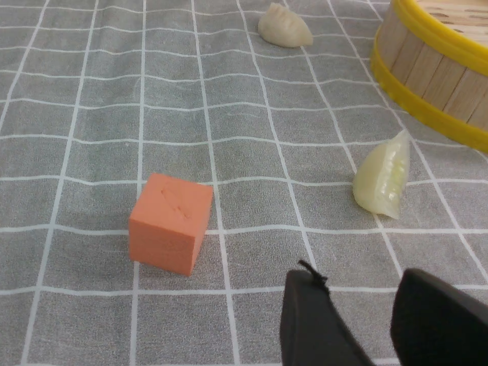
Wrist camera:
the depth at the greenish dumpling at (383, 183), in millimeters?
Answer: 275
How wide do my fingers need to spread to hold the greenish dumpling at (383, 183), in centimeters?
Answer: 2.9
